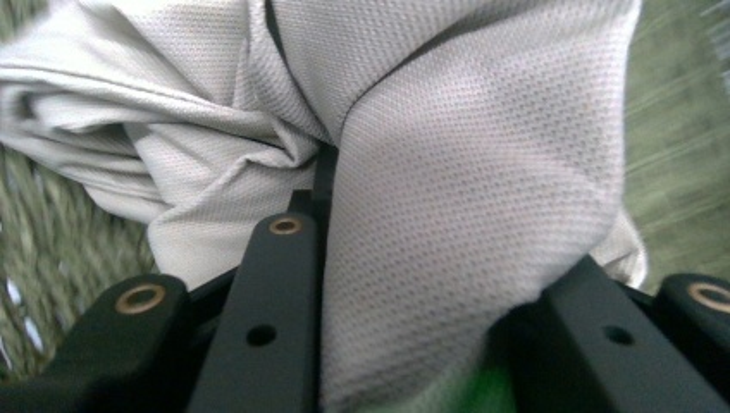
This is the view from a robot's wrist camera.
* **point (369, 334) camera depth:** 6.2 cm
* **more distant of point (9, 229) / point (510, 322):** Point (9, 229)
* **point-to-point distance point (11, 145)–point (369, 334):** 13.5 cm
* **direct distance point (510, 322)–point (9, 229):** 17.4 cm
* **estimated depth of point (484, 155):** 6.4 cm
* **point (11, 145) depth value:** 12.0 cm
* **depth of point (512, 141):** 6.5 cm
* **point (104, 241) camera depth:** 14.1 cm
